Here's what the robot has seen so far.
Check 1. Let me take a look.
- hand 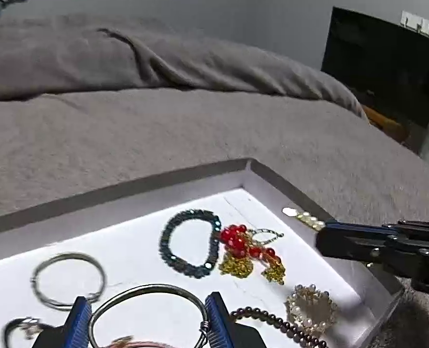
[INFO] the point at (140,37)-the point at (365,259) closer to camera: The point at (365,259).
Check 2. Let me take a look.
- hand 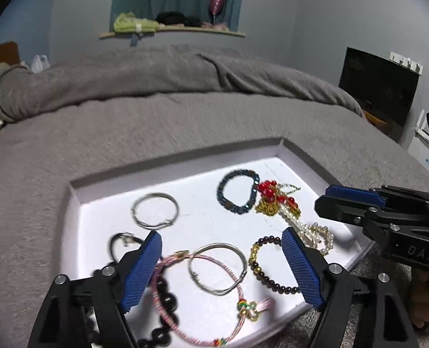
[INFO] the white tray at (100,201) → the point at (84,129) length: 24.2 centimeters.
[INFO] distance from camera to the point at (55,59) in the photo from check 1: 49.4 centimeters.
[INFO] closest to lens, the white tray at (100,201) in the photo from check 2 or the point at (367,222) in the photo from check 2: The point at (367,222) in the photo from check 2.
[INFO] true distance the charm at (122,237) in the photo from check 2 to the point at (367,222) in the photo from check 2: 20.2 centimeters.
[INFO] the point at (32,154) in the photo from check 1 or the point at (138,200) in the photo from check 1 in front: The point at (138,200) in the photo from check 1.
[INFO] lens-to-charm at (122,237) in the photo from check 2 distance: 15.4 centimeters.
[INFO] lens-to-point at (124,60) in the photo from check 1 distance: 56.0 centimeters.
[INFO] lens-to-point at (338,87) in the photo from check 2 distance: 68.4 centimeters.
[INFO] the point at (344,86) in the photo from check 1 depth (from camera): 90.7 centimeters.
